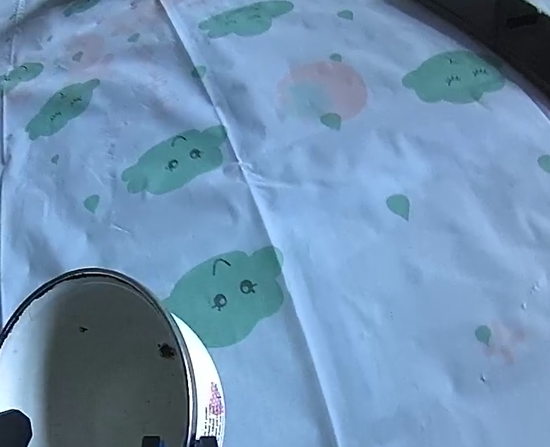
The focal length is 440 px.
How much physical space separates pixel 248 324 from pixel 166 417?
0.06 m

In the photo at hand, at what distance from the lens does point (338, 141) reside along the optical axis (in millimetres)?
232

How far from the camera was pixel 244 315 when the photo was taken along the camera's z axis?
0.649 feet

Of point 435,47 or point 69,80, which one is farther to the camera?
point 69,80

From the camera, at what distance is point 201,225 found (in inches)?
8.87

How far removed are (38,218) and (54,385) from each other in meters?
0.14

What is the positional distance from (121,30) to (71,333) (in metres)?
0.29

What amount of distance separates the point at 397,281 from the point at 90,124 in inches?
9.07

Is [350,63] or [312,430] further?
[350,63]

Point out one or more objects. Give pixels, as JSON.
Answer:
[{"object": "dark phone", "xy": [522, 40]}]

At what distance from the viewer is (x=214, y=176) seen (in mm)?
239

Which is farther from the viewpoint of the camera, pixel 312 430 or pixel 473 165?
pixel 473 165

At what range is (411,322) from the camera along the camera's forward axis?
0.18m

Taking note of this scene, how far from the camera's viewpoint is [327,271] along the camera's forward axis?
199mm

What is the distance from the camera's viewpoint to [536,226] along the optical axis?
0.19m

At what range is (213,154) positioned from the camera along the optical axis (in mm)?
247

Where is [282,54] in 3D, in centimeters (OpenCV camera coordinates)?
(1.0, -11.3, 27.6)

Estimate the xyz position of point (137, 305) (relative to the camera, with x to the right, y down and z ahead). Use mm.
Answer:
(-53, 31, 159)
